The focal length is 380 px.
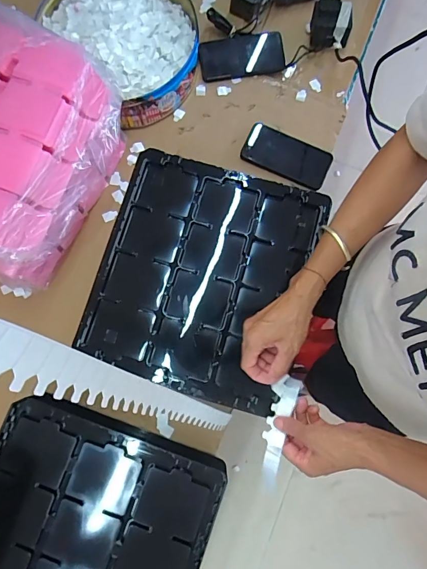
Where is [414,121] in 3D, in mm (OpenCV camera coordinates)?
(217, -177, 411)

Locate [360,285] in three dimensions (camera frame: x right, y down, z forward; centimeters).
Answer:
(18.7, 0.0, 48.7)

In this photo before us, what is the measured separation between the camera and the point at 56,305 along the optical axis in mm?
703

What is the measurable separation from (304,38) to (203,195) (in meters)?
0.43

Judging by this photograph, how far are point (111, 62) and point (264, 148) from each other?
0.33 metres

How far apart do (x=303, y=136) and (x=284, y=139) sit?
0.04m

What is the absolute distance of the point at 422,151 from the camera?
415mm

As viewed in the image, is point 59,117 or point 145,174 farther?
point 145,174

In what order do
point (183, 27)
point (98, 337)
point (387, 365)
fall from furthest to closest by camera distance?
point (183, 27) > point (98, 337) > point (387, 365)

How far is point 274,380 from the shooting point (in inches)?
20.41

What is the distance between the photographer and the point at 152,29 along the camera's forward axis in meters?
0.71

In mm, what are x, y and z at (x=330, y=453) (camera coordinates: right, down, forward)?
(140, 202, 462)

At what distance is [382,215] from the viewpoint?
47.3 cm

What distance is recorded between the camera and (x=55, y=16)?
28.38 inches

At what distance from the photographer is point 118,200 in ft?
2.36

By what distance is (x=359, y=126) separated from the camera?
1.42m

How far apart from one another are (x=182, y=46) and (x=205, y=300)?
500mm

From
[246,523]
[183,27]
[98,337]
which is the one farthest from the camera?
[246,523]

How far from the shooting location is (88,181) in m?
0.57

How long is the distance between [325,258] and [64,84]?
1.467 feet

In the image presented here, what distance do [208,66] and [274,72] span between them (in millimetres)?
133

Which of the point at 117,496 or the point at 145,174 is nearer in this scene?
the point at 117,496
